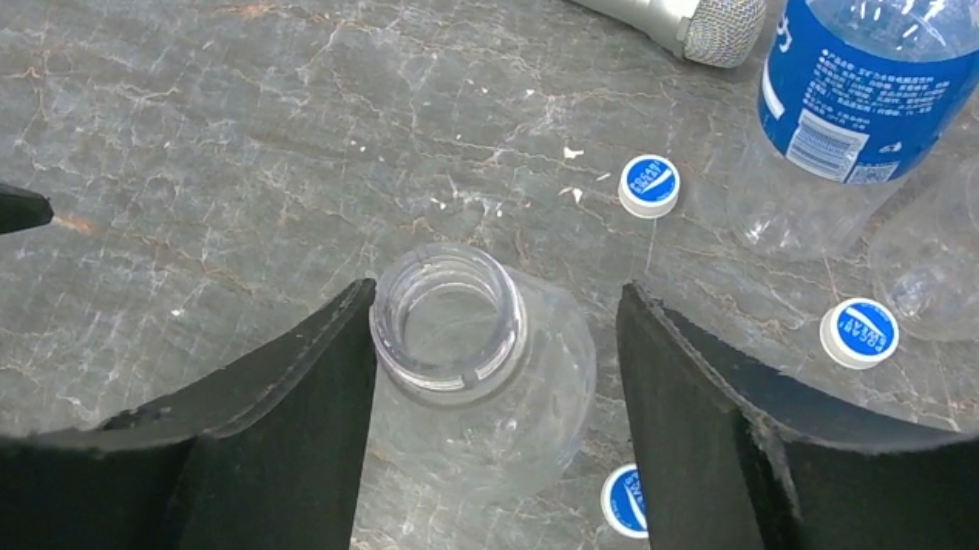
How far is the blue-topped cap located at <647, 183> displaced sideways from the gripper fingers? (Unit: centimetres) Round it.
Should be 7 centimetres right.
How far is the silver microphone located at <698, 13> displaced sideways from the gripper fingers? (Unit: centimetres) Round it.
Should be 10 centimetres right.
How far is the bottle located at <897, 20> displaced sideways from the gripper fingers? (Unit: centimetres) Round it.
Should be 11 centimetres right.
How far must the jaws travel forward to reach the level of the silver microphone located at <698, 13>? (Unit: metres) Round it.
Roughly 0.22 metres ahead of the tips.
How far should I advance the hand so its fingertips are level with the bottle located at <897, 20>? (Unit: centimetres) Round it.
It's 7 centimetres.
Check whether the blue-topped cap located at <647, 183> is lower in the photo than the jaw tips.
No.
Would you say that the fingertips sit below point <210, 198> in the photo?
Yes.
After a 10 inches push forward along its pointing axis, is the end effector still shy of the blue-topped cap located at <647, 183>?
no
